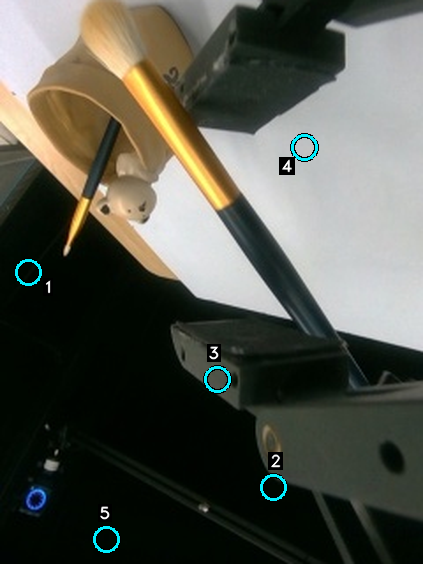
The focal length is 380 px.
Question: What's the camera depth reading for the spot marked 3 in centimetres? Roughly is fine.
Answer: roughly 9 centimeters

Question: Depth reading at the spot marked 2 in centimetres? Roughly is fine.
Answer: roughly 109 centimeters

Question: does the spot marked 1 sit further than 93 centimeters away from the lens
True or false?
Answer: true

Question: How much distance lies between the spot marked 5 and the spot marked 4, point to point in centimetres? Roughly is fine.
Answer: roughly 131 centimeters

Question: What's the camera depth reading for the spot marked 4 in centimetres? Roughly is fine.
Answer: roughly 25 centimeters

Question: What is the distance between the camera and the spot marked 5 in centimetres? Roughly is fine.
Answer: roughly 118 centimeters

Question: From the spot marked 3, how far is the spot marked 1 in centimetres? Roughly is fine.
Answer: roughly 142 centimeters

